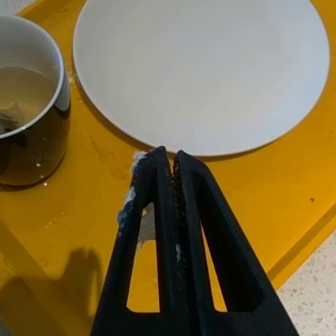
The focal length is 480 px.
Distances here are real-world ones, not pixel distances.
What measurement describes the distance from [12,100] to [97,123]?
7.9cm

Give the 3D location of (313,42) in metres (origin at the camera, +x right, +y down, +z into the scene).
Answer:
(0.119, -0.103, 0.405)

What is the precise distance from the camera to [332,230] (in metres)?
0.34

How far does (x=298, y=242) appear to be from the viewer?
1.127ft

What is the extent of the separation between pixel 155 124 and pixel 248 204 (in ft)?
0.30

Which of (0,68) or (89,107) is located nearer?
(0,68)

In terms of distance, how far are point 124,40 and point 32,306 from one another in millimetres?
230

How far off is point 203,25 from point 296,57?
81 mm

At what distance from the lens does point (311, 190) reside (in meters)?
0.36

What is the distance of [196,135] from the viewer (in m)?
0.37

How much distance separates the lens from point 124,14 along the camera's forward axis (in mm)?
412

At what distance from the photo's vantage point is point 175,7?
41.8 centimetres

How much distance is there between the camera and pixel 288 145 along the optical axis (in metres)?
0.38

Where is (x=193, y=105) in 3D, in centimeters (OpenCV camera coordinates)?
(1.9, -4.9, 37.9)

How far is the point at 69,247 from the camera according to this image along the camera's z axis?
1.082 ft

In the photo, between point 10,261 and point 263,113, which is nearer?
point 10,261

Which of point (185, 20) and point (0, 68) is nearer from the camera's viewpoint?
point (0, 68)
